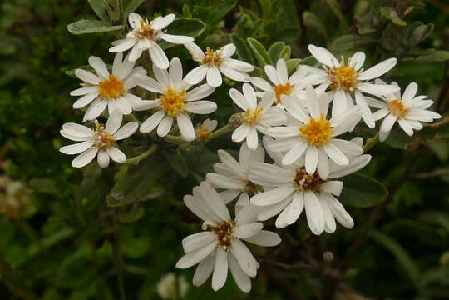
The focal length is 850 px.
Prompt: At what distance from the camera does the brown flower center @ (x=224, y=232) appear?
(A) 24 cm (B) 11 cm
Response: A

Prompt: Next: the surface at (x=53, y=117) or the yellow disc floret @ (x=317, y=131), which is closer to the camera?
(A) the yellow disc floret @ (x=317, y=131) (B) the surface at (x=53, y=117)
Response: A

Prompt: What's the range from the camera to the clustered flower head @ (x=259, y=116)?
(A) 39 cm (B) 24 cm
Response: B

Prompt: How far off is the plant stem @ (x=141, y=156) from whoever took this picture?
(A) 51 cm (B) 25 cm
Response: B

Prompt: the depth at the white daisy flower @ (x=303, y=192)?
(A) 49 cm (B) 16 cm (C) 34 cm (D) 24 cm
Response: D

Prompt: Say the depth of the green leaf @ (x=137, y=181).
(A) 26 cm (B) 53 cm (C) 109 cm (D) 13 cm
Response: A

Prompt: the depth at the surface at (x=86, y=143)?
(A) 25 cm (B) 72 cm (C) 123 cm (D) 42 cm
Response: A

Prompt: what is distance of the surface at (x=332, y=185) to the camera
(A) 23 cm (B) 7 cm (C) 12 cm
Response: A

